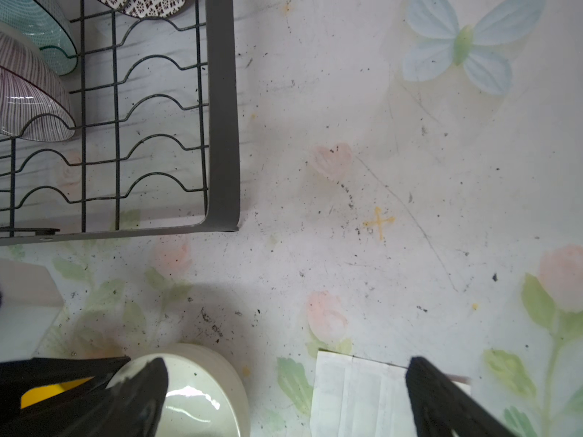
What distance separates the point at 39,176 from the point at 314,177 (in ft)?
1.012

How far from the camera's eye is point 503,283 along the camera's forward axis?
0.192 metres

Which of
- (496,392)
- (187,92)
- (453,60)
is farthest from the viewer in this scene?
(187,92)

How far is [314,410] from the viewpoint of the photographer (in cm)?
20.4

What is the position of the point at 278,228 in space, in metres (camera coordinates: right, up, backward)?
(-0.012, -0.010, -0.226)

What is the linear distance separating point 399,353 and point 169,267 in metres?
0.223

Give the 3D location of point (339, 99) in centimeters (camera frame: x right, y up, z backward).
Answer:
(4.3, 10.0, -22.8)

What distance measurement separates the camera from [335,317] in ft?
0.688

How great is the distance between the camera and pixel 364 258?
0.691 ft

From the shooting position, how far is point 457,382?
188 millimetres

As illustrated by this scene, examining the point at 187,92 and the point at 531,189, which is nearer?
the point at 531,189

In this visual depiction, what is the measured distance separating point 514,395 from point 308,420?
162 mm

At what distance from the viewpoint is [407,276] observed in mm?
204

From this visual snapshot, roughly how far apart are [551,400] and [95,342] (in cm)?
40.5

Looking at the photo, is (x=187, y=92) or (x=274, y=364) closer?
(x=274, y=364)

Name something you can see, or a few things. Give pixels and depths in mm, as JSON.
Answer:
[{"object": "black dish rack", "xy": [223, 113], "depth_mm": 181}, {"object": "pink lined bowl", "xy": [2, 95], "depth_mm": 245}]

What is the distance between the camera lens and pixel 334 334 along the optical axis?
208mm

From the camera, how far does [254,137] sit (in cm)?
23.7
